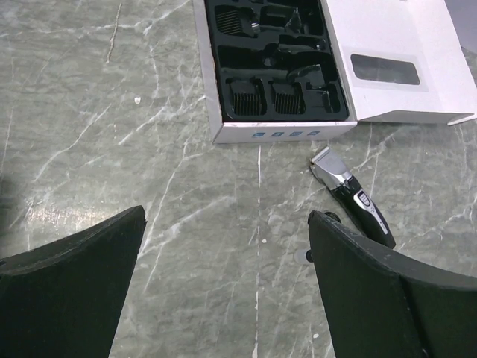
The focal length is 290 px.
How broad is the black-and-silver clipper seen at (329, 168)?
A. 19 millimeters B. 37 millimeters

B

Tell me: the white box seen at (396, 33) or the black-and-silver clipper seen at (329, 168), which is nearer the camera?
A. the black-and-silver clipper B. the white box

A

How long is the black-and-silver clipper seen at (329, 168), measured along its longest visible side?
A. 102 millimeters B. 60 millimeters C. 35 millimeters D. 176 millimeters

D

